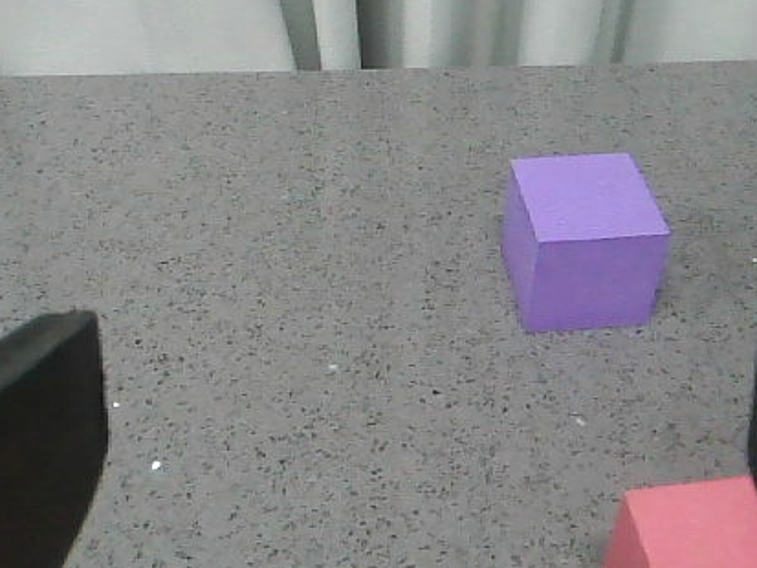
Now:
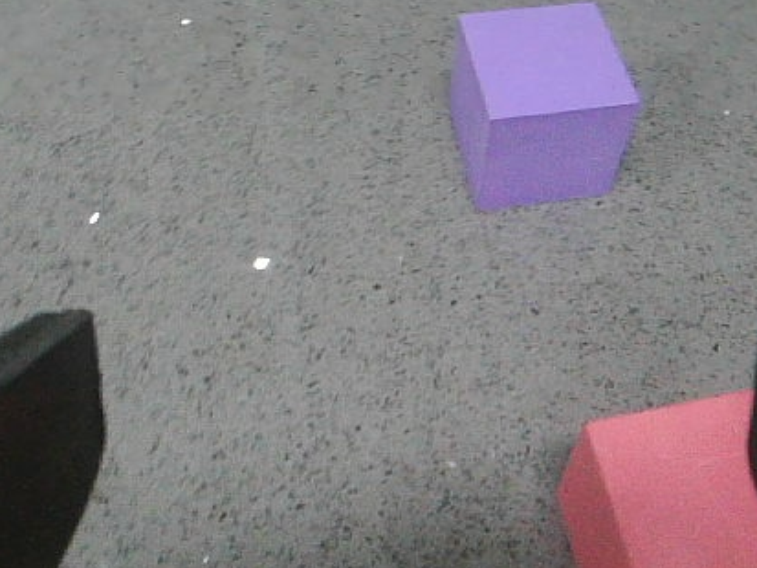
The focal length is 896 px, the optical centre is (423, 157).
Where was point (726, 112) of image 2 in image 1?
[754, 260]
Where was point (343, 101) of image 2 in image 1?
[408, 237]
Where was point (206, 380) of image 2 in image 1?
[281, 462]
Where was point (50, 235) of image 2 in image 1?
[151, 335]
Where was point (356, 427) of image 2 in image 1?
[414, 511]
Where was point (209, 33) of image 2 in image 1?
[293, 179]
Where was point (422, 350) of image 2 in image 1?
[475, 449]
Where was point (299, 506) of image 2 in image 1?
out of view
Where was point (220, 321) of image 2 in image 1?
[295, 413]
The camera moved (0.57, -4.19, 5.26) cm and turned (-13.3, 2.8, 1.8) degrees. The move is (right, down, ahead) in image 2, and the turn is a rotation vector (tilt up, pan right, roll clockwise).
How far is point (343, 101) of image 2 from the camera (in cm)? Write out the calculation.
In image 1: (408, 237)
Lens distortion: small
Corrected for the turn = (408, 237) rotated by (13.3, -2.8, -1.8) degrees = (363, 29)
Parallax in y = 29 - 101 = -72 px
Pixels from centre = 29 - 157 = -128 px
Depth = (focal length * move down - pixels from centre * move ahead) / parallax = (896 * (-4.19) - (-128) * 5.26) / (-72) = (-3754.24 - (-673.28)) / (-72) = -3080.96 / (-72) = 42.8 cm
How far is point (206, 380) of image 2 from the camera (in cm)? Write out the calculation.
In image 1: (281, 462)
Lens distortion: small
Corrected for the turn = (281, 462) rotated by (13.3, -2.8, -1.8) degrees = (250, 250)
Parallax in y = 250 - 380 = -130 px
Pixels from centre = 250 - 157 = 93 px
Depth = (focal length * move down - pixels from centre * move ahead) / parallax = (896 * (-4.19) - 93 * 5.26) / (-130) = (-3754.24 - 489.18) / (-130) = -4243.42 / (-130) = 32.6 cm
